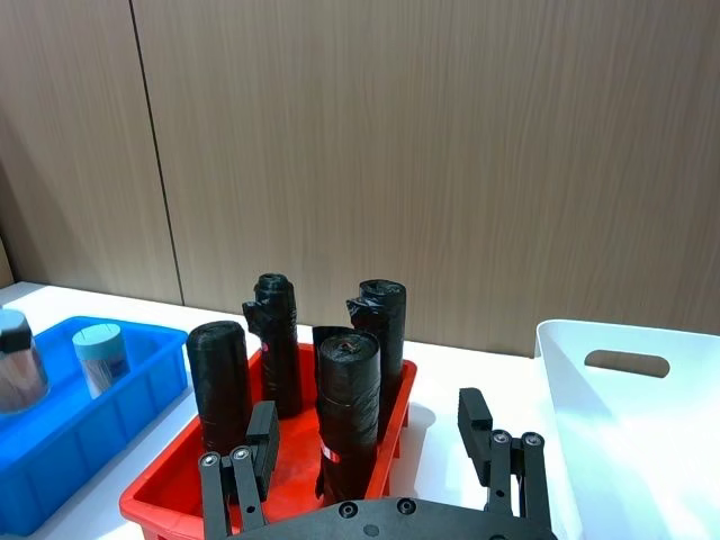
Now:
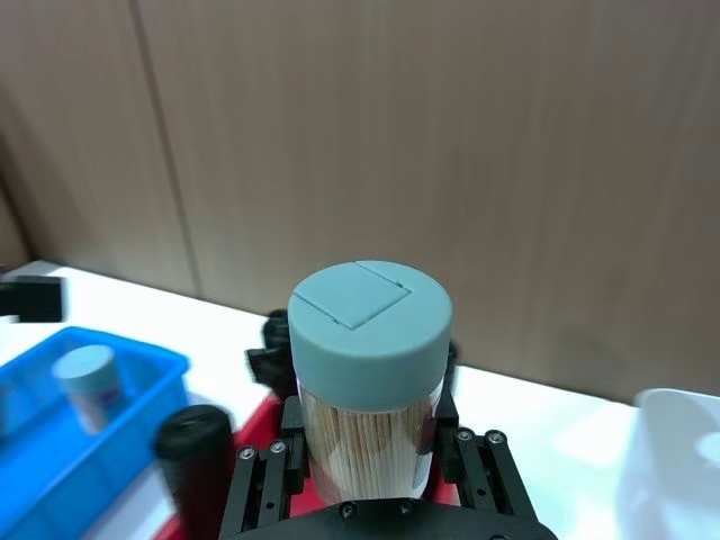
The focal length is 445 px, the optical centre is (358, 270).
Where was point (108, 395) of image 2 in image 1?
[115, 364]
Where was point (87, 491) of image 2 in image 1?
[107, 427]
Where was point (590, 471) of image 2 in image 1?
[514, 404]
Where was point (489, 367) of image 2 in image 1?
[435, 341]
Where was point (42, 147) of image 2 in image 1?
[41, 175]
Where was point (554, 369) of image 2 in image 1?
[485, 337]
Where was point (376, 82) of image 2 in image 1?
[336, 113]
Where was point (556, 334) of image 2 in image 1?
[484, 306]
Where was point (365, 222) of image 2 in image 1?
[329, 224]
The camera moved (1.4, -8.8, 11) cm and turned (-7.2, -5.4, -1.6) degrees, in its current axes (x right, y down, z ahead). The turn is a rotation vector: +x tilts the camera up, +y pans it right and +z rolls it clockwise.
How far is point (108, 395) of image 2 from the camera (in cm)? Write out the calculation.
Match in image 1: (115, 364)
Lens distortion: small
With the camera's turn undone = (115, 364) rotated by (7.2, 5.4, 1.6) degrees = (169, 298)
Disparity in y = 298 - 395 = -97 px
Pixels from centre = 298 - 270 = 28 px
Depth = (focal length · move down - pixels from centre · move ahead) / disparity = (445 · (-8.8) - 28 · 11) / (-97) = (-3916 - 308) / (-97) = -4224 / (-97) = 43.5 cm
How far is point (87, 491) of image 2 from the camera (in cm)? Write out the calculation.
Match in image 1: (107, 427)
Lens distortion: small
With the camera's turn undone = (107, 427) rotated by (7.2, 5.4, 1.6) degrees = (164, 355)
Disparity in y = 355 - 491 = -136 px
Pixels from centre = 355 - 270 = 85 px
Depth = (focal length · move down - pixels from centre · move ahead) / disparity = (445 · (-8.8) - 85 · 11) / (-136) = (-3916 - 935) / (-136) = -4851 / (-136) = 35.7 cm
